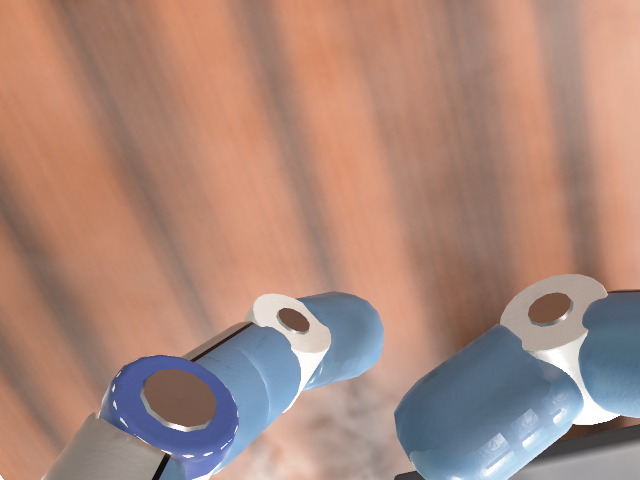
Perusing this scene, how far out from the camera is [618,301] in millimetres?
83

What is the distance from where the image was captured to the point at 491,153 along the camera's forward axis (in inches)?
8.37

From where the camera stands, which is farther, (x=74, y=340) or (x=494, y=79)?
(x=74, y=340)

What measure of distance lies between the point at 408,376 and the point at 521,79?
4.99 inches

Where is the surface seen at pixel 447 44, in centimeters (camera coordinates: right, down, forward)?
(4.1, -6.3, 19.7)

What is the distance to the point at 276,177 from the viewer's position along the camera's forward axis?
21.8 centimetres

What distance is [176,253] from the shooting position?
0.233 metres

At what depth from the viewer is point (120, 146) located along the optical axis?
214mm

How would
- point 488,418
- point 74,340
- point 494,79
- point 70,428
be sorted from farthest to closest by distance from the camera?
point 70,428
point 74,340
point 494,79
point 488,418

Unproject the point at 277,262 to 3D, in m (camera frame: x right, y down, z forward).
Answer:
(-0.016, 0.009, 0.234)

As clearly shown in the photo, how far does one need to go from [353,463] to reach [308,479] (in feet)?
0.076

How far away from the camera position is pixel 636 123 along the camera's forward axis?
0.207 m

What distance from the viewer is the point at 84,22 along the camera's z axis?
196 mm

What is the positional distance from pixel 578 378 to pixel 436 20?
0.139 metres

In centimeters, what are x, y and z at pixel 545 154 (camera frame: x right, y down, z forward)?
(7.8, -3.0, 21.2)

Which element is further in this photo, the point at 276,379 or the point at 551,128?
the point at 551,128

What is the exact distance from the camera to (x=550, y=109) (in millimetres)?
205

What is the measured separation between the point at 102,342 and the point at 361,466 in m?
0.128

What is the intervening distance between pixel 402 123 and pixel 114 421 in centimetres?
15.6

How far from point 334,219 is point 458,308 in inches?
2.45

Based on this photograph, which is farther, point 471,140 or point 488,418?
point 471,140

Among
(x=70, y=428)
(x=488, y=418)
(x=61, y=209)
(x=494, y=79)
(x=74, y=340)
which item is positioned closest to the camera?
(x=488, y=418)

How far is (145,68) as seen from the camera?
202mm
